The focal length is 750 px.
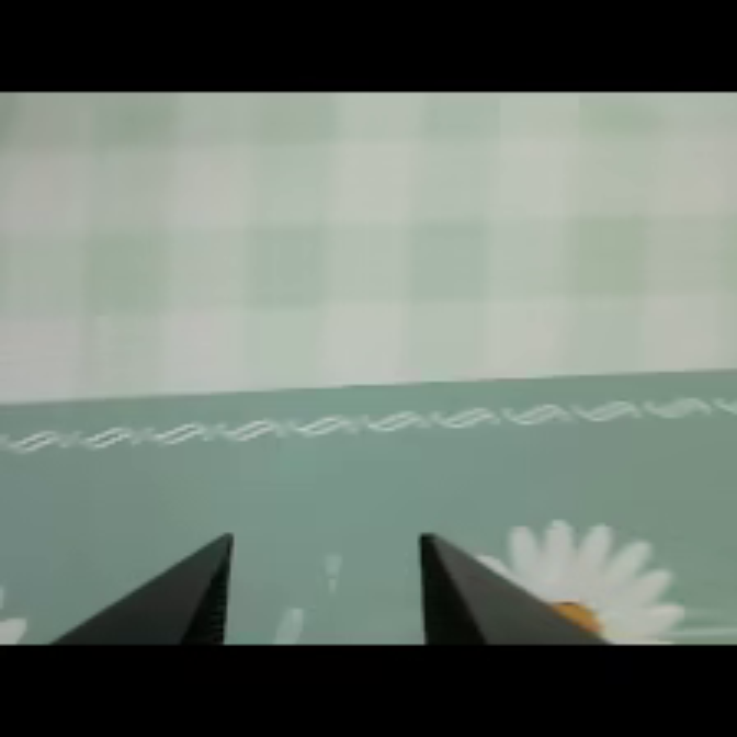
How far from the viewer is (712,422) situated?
39.1 centimetres

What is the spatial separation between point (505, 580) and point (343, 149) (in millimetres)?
283

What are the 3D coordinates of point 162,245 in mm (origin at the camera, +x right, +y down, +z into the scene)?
(-80, -84, 385)

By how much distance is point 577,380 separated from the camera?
0.390 m

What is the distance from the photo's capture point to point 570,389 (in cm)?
38.9

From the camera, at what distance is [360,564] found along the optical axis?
1.261 ft

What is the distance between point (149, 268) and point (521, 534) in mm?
234

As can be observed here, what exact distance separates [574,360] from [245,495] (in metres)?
0.183

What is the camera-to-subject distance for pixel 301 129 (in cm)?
38.7

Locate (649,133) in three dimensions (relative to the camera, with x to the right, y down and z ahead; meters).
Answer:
(0.170, -0.143, 0.391)

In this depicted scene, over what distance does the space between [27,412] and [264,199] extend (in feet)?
0.532

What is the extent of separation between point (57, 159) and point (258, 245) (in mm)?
110

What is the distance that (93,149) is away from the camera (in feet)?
1.262

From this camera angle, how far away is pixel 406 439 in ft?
1.271

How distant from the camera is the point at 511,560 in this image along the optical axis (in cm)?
38.6

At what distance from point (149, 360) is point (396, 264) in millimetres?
136

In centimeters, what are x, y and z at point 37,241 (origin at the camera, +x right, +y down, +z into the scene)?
(-14.3, -8.5, 38.4)

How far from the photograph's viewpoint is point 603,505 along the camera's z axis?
0.388 m
